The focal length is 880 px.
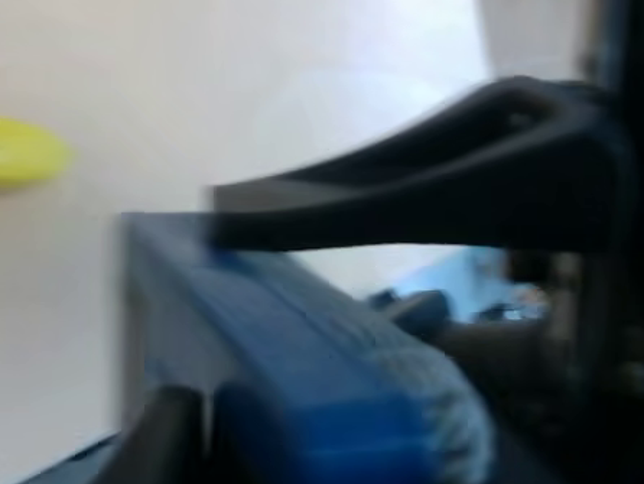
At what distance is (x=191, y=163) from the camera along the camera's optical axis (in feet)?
1.675

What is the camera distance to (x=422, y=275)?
2.328 feet

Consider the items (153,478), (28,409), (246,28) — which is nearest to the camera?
(153,478)

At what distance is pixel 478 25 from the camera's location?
2.724 ft

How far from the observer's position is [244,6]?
0.563 m

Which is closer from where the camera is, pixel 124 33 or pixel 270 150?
pixel 124 33

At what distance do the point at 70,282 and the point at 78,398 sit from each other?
0.057 metres

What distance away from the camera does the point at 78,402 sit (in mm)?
432

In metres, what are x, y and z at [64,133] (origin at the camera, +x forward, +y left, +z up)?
(0.439, 0.130, 0.054)

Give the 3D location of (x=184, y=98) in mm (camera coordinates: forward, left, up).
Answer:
(511, 80, 83)

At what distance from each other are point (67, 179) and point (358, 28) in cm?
30.5

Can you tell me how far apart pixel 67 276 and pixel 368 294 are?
0.872 ft

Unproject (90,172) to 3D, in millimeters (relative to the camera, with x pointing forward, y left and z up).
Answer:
(451, 119, 36)

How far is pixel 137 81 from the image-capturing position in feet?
1.585

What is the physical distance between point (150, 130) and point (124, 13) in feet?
0.211

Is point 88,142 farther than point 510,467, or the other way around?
point 88,142

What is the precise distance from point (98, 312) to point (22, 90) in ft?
0.382

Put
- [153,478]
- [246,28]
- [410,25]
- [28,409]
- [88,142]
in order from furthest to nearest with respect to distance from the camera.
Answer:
[410,25], [246,28], [88,142], [28,409], [153,478]

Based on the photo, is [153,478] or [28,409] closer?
[153,478]

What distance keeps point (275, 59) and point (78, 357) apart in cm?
24.8

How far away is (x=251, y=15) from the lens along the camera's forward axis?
567mm

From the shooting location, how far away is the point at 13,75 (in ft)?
1.373

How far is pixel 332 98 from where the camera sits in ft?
2.072
